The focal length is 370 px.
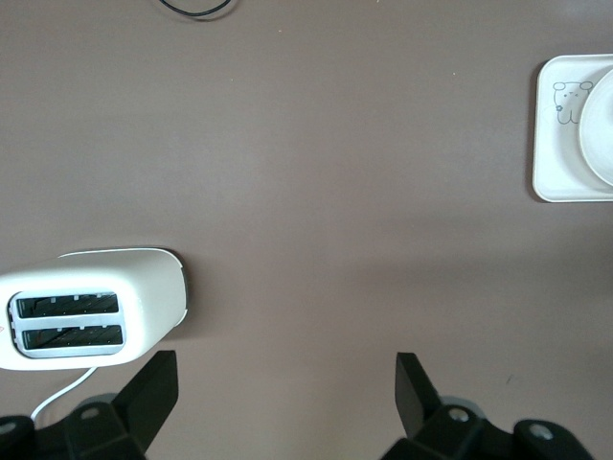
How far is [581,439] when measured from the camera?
64.1 cm

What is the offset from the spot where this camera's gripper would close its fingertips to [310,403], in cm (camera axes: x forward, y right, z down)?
(47.5, 1.3, 23.1)

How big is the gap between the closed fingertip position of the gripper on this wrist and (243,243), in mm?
458

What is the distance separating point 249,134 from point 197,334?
344mm

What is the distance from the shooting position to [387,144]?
588 mm

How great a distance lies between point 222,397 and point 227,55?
22.26 inches

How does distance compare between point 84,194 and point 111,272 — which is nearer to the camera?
point 111,272

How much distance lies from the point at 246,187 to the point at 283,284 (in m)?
0.170

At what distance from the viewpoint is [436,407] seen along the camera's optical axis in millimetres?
114

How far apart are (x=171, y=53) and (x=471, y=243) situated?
566mm

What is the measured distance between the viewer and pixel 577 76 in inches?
22.41

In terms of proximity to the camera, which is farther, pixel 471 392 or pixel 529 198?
pixel 471 392

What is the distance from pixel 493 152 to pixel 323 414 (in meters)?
0.520

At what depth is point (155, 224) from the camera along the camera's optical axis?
60.7 cm

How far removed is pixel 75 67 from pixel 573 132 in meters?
0.791

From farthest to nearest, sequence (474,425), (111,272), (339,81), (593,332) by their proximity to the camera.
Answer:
(593,332) > (339,81) > (111,272) > (474,425)

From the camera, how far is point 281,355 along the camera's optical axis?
0.630m

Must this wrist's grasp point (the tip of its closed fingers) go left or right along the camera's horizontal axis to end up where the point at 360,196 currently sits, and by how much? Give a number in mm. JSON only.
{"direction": "right", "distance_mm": 92}

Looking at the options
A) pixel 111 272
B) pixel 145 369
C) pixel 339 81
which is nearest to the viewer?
pixel 145 369

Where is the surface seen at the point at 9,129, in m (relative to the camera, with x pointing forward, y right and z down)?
(0.592, -0.483, -0.168)

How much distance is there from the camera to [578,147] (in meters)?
0.582

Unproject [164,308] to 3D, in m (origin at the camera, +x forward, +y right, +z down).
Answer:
(0.523, -0.205, 0.105)

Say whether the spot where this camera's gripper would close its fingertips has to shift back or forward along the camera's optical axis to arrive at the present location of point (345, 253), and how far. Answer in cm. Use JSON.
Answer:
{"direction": "forward", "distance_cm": 44.5}

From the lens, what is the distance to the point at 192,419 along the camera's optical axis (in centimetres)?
64.5

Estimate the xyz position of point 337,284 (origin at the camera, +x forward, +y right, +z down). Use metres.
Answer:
(0.615, 0.046, 0.083)

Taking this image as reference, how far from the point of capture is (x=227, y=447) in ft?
2.134

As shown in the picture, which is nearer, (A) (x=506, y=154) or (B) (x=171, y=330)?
(A) (x=506, y=154)
